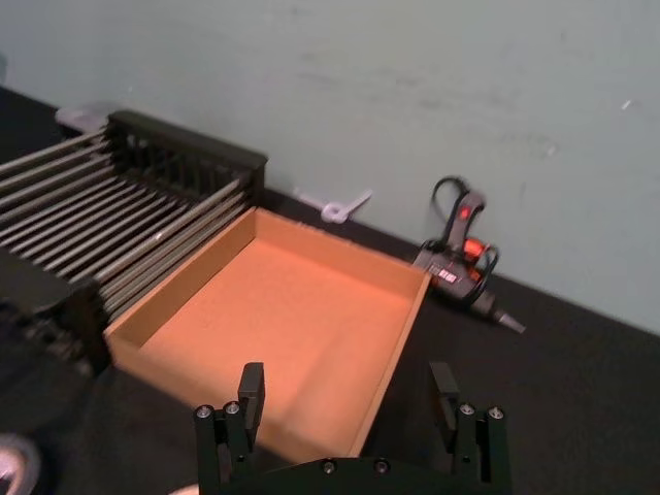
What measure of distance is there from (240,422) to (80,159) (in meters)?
0.43

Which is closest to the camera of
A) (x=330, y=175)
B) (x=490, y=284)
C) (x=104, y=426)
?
(x=104, y=426)

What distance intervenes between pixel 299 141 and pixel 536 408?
14.51 inches

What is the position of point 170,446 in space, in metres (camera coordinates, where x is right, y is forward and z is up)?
(-0.109, 0.272, -0.130)

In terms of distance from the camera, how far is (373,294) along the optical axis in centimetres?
40.9

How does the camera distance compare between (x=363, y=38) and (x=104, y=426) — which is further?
(x=363, y=38)

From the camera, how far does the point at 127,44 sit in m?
0.54

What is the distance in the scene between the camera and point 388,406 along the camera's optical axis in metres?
0.31

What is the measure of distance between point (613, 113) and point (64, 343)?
18.61 inches

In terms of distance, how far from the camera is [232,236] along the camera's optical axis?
1.347 ft

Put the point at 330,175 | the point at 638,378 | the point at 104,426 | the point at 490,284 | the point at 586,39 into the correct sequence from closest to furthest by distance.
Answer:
the point at 104,426
the point at 586,39
the point at 638,378
the point at 490,284
the point at 330,175

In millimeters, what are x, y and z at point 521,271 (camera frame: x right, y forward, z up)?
(206, 441, -20)

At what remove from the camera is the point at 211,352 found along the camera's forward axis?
335mm

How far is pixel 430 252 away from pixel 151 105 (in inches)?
17.82

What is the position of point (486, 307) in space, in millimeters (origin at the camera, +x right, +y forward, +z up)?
(147, 386, -52)

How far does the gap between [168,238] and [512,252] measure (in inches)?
13.65

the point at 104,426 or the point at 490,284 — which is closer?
the point at 104,426

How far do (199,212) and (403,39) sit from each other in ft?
0.80

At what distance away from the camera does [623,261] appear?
384 millimetres

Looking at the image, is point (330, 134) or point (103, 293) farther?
point (330, 134)

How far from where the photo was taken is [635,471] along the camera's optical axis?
0.959 feet

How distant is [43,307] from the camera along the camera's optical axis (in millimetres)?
246

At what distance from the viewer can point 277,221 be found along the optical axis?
432 millimetres
